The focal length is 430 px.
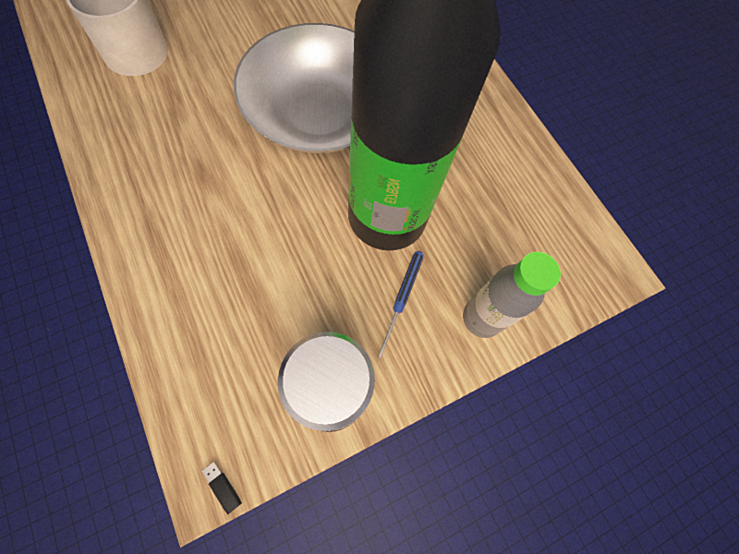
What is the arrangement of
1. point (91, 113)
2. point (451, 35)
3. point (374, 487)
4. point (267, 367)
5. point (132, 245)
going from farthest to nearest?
point (374, 487) → point (91, 113) → point (132, 245) → point (267, 367) → point (451, 35)

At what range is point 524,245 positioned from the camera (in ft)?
1.539

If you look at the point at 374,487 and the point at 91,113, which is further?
the point at 374,487

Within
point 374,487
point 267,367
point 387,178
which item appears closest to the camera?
point 387,178

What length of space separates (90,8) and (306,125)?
0.910 feet

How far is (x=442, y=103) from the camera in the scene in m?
0.255

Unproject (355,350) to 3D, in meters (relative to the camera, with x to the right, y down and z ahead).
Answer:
(-0.010, 0.051, 0.294)

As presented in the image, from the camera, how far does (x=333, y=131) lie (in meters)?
0.501

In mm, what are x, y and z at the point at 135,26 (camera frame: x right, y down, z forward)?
(-257, -275, 467)

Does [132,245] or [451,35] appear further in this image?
[132,245]

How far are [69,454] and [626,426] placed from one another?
1.254m

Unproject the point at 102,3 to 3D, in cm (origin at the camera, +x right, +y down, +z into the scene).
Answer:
(-31.1, -31.9, 49.6)

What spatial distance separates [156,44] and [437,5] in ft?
1.410

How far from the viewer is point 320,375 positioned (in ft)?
0.942

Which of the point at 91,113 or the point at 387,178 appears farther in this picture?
the point at 91,113

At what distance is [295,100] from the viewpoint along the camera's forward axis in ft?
1.683

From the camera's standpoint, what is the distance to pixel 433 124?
10.69 inches

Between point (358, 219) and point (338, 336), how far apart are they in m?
0.159

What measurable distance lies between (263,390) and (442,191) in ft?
0.943

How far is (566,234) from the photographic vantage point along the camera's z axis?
0.477 metres

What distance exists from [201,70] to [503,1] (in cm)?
137.3

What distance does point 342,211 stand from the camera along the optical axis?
0.469 metres

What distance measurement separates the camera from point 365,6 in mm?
241
